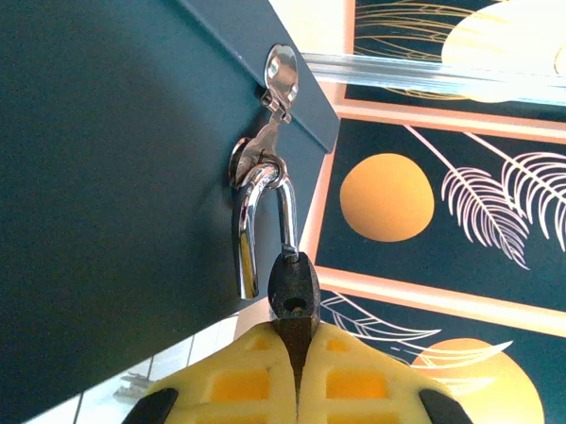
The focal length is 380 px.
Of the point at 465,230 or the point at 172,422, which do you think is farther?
the point at 465,230

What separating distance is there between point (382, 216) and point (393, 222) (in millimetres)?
24

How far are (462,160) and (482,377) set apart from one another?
39.2cm

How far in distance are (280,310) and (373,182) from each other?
2.223ft

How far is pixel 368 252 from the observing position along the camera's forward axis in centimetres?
70.8

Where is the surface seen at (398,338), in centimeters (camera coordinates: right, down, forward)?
(20.8, 22.8, 66.9)

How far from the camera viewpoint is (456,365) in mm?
644

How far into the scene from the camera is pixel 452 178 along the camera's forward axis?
70.9cm

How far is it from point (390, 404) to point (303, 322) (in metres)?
0.029

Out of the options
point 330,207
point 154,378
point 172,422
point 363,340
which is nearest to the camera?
point 172,422

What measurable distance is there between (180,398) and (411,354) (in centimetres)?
68.4

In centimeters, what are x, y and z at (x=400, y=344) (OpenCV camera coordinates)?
(21.1, 23.8, 66.6)

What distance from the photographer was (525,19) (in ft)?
1.889

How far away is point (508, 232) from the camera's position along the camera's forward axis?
67.1cm

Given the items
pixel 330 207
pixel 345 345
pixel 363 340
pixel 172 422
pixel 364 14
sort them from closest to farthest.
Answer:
pixel 172 422
pixel 345 345
pixel 364 14
pixel 363 340
pixel 330 207

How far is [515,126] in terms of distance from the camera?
0.706 metres

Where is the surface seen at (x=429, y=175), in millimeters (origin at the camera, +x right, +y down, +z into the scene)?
(283, -71, 717)

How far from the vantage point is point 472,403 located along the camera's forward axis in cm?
62.8

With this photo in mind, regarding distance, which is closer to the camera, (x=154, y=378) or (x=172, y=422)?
(x=172, y=422)

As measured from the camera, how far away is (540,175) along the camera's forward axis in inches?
26.81

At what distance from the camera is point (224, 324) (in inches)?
23.20

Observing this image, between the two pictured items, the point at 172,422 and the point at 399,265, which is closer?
the point at 172,422

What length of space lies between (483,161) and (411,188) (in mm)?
144
